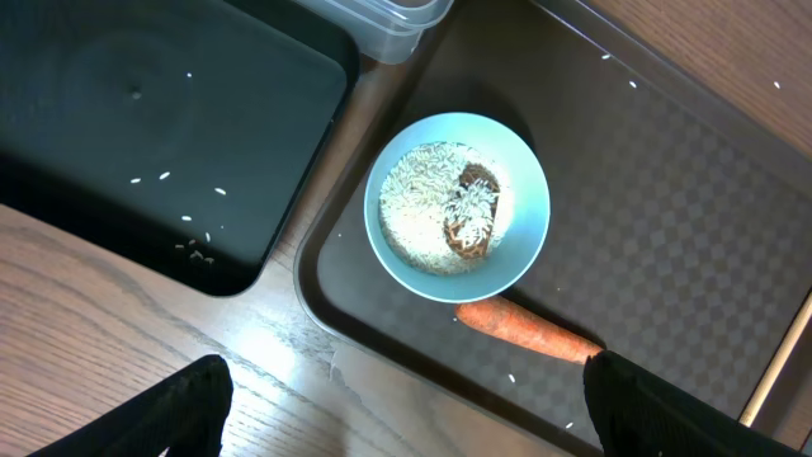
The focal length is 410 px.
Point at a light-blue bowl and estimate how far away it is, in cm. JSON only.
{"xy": [475, 131], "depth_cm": 28.0}
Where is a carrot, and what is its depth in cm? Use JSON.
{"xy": [495, 316], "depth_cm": 28.6}
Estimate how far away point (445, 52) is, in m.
0.303
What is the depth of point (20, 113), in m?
0.271
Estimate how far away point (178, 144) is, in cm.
28.3
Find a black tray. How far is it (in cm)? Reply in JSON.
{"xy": [673, 264], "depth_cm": 33.3}
